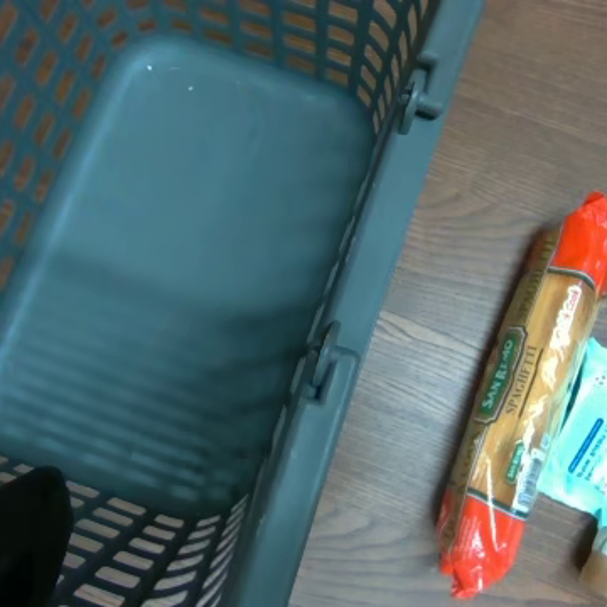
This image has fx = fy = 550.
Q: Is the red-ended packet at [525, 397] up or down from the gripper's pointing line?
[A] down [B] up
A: [A]
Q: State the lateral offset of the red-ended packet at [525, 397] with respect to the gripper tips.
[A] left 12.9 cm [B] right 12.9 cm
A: [B]
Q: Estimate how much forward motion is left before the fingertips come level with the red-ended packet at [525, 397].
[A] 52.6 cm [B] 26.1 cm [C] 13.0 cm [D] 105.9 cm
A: [B]
